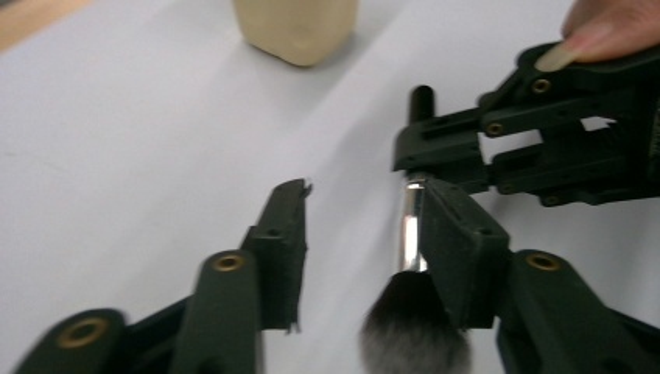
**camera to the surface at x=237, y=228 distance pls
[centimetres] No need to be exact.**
21 centimetres

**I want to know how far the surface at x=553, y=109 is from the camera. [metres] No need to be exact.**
0.13 metres

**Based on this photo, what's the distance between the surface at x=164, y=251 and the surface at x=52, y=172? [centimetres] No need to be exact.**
10 centimetres

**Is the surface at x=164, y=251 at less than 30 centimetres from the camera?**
Yep

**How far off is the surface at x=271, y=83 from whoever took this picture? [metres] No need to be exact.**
0.27 metres

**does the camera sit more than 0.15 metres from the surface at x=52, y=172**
Yep

